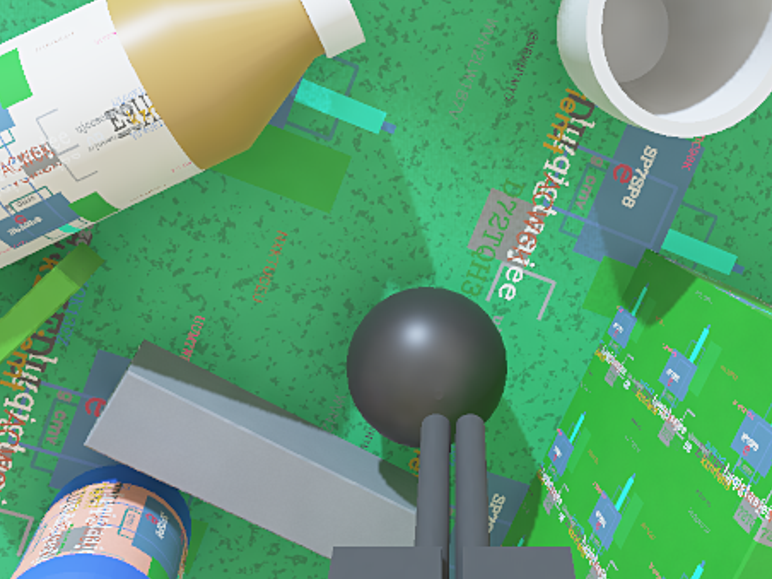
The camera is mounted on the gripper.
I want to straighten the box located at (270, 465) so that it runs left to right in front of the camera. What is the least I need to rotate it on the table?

~31 degrees

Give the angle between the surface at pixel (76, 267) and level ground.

~90 degrees

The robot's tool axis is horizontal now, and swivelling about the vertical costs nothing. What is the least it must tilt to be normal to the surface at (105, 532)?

~0 degrees

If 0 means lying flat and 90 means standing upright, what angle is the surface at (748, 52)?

~87 degrees

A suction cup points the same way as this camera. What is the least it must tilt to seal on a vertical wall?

~75 degrees

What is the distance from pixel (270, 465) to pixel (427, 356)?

~3 inches

